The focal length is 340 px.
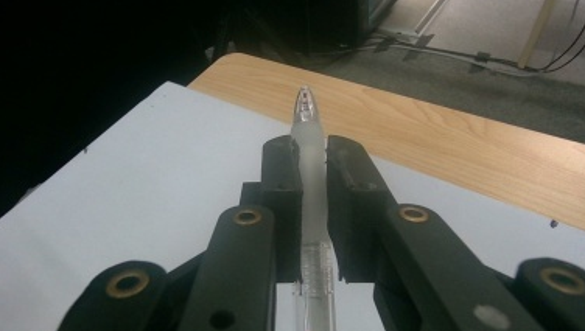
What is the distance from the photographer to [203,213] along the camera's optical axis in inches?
10.99

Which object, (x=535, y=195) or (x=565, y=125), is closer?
(x=535, y=195)

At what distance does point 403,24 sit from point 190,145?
1.562m

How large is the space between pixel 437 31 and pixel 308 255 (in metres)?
1.707

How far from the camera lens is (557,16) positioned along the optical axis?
1438mm

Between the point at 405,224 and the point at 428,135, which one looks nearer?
the point at 405,224

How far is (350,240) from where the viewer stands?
0.081 metres

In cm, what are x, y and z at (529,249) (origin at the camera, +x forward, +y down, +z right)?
(22.0, 5.4, 15.3)

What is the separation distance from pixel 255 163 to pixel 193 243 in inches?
3.41

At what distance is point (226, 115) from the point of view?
0.350m

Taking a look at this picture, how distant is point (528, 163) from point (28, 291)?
1.365 ft

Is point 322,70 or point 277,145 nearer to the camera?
point 277,145

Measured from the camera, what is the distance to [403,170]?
0.274 m

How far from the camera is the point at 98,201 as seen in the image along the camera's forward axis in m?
0.307

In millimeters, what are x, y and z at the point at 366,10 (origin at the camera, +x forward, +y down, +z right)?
(1382, -633, 300)

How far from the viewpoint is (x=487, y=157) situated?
0.293 metres

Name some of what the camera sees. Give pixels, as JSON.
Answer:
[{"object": "clear pen", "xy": [310, 148]}]

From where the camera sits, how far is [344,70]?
1442mm
